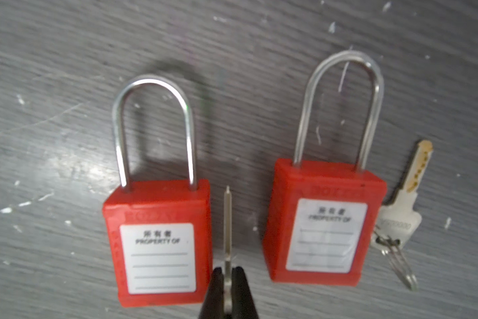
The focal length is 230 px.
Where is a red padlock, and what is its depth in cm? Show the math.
Position in the image: (156, 213)
Edge pixels: (151, 74), (160, 305)
Span in the image = √((160 − 151)² + (305 − 74)²) = 231 px
Real span ≈ 8.7 cm
Distance = focal length × real span / span in the image = 230 × 8.7 / 231 = 8.7 cm
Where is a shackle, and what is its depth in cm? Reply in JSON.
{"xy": [143, 79], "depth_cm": 8.4}
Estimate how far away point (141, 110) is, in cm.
9.2
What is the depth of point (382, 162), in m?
0.10
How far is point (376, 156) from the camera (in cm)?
10.2
